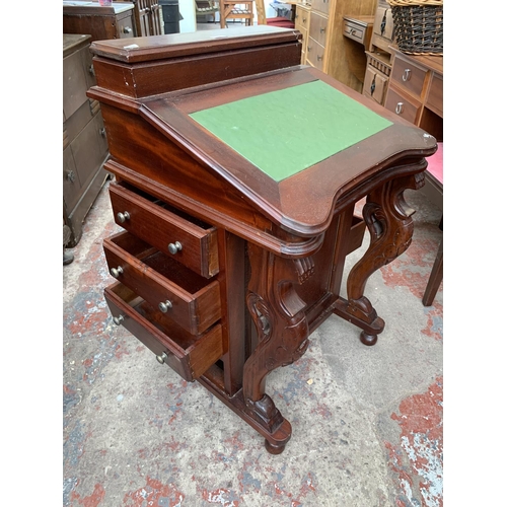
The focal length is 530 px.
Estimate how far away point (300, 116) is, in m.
1.075
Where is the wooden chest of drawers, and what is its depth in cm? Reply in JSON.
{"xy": [79, 136], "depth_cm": 206.9}
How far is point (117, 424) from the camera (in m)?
1.313
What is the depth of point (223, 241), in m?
1.002
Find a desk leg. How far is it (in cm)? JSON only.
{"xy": [274, 335], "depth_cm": 105.5}
